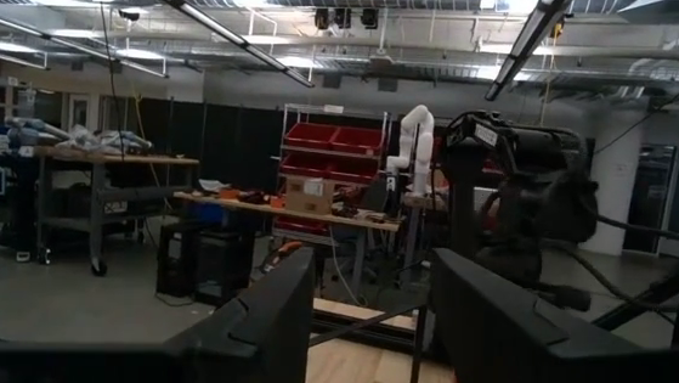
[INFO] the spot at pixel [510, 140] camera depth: 0.50 m.
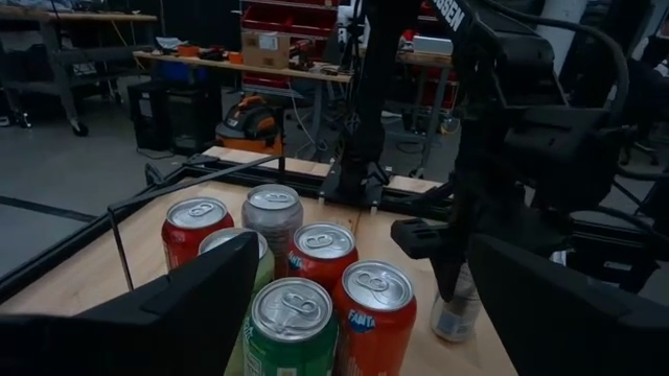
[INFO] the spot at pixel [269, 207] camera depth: 0.34 m.
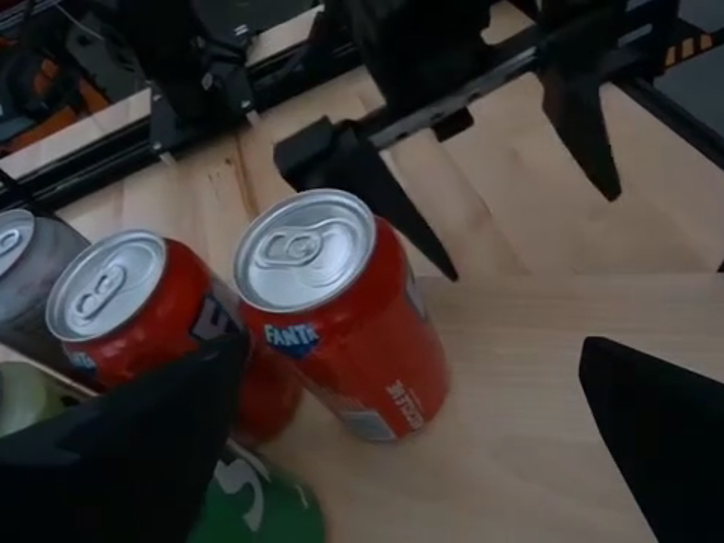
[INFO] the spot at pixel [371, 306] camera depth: 0.17 m.
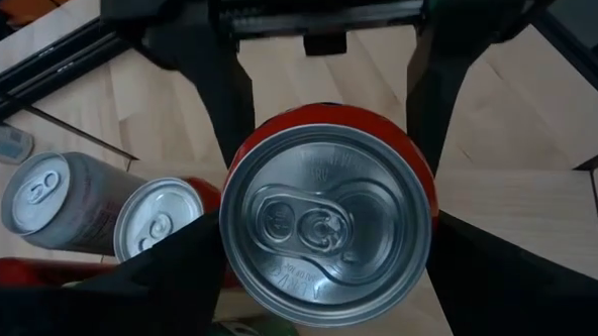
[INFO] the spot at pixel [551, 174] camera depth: 0.24 m.
